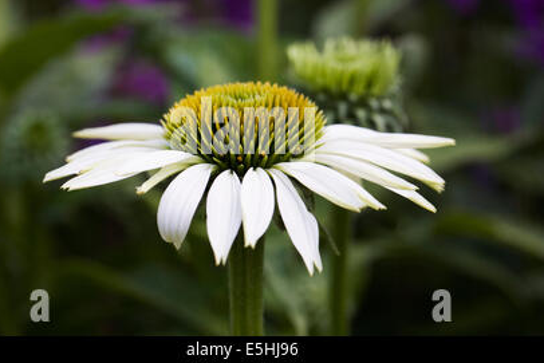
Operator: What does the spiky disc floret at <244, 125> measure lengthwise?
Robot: 3.6 cm.
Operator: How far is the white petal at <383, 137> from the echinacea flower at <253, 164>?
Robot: 3.2 cm.
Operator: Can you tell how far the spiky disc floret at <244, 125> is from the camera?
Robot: 25.6 cm.
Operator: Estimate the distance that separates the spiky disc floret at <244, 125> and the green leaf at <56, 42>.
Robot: 15.5 cm.
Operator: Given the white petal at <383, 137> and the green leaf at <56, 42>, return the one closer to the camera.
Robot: The white petal.
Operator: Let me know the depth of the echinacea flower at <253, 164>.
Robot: 25.2 cm.
